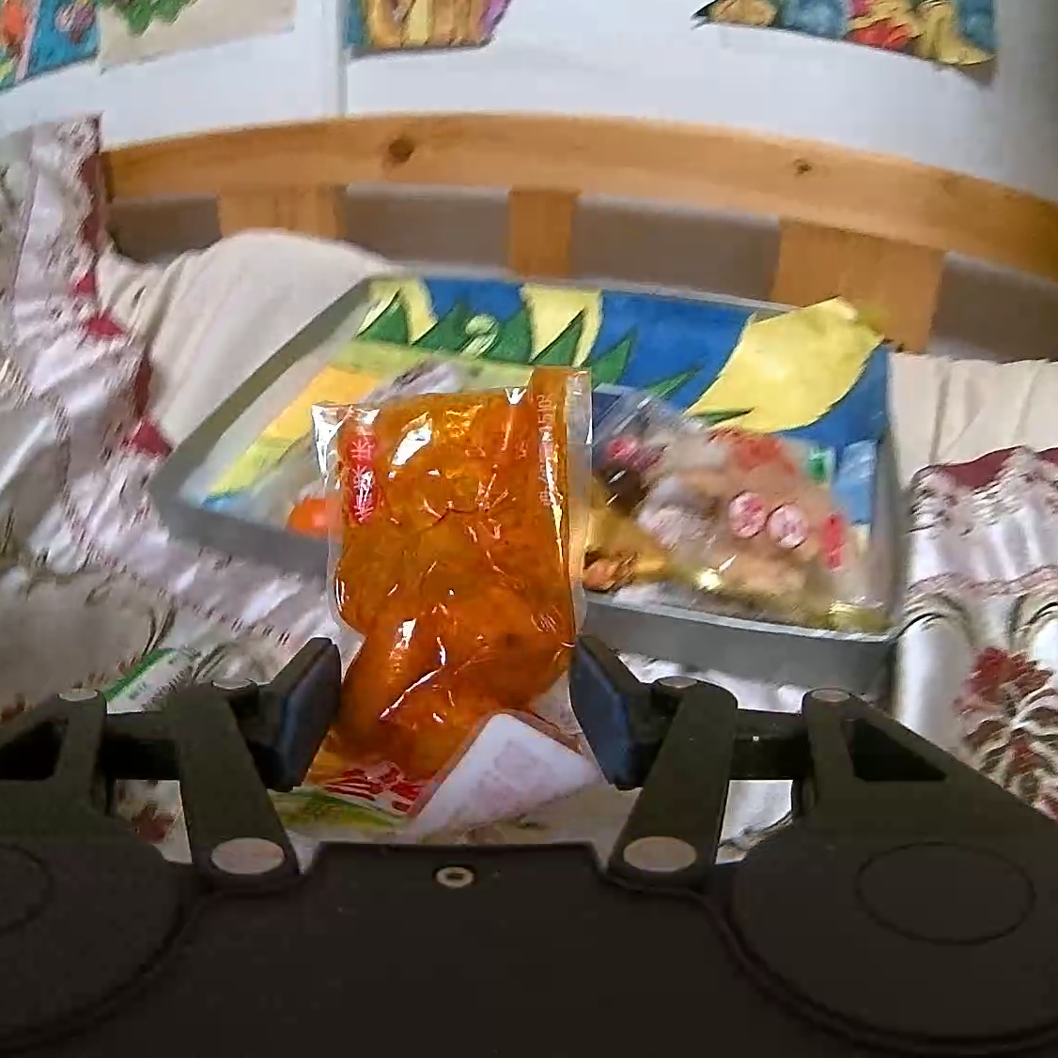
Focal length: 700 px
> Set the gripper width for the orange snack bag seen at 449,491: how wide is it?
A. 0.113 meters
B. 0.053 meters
B.
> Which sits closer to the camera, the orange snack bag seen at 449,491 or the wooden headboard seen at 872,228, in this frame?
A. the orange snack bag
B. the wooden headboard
A.
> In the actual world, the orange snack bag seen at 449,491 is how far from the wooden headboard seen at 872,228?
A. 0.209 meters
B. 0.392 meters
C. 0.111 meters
B.
